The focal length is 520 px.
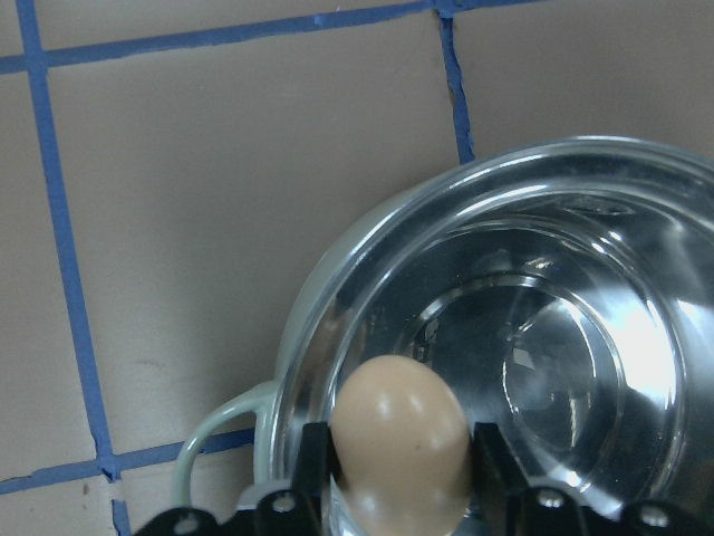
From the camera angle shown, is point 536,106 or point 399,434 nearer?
point 399,434

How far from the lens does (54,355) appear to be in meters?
0.299

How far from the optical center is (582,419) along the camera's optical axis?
0.288 metres

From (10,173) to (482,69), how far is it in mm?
286

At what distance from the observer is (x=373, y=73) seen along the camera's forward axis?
0.315 meters

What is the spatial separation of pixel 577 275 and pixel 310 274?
149 millimetres

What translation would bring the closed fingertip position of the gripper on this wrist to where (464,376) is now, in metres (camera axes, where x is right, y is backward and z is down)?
(0.045, -0.124, 0.001)

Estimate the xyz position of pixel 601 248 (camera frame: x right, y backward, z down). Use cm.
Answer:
(12.3, -26.3, -1.1)

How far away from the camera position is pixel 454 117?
1.050 feet

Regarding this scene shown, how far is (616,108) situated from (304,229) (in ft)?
0.699

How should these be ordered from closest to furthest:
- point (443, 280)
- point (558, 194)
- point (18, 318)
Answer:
point (558, 194)
point (443, 280)
point (18, 318)

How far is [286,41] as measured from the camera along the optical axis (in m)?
0.310

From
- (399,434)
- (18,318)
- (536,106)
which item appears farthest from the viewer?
(536,106)

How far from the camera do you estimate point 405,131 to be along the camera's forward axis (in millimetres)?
317

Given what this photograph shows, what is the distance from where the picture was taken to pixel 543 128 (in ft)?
1.067

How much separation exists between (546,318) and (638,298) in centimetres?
4.8

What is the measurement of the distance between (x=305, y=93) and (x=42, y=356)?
0.217 m

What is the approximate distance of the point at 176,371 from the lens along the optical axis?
0.306 metres

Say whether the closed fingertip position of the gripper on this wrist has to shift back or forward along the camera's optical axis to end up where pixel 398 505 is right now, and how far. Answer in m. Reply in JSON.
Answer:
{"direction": "back", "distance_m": 0.020}

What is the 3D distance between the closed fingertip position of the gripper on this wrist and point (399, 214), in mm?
81

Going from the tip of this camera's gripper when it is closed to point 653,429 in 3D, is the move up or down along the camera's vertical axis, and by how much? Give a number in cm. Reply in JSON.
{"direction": "down", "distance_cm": 2.9}

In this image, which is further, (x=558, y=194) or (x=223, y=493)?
(x=223, y=493)

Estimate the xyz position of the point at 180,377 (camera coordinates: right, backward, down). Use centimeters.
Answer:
(-10.6, -30.6, 6.4)

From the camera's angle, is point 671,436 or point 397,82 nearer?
point 671,436

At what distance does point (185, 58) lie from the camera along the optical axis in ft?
1.000

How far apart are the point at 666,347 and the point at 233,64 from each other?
0.956ft

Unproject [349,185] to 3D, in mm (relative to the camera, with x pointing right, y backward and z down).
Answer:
(-6, -314, -51)
